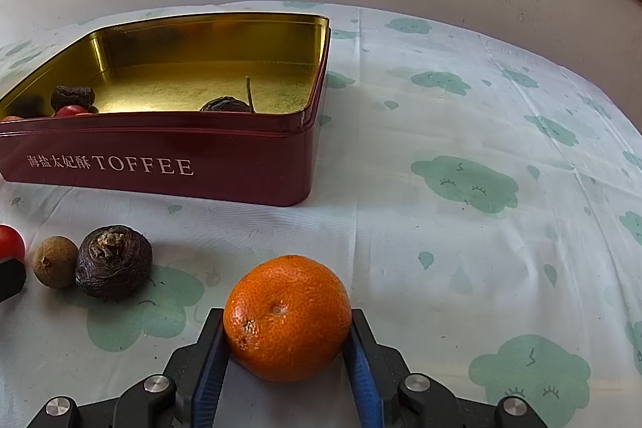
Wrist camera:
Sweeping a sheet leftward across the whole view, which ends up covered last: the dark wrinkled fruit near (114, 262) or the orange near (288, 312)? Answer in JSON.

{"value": "the dark wrinkled fruit"}

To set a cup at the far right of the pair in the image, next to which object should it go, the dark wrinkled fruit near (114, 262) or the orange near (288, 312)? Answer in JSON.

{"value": "the orange"}

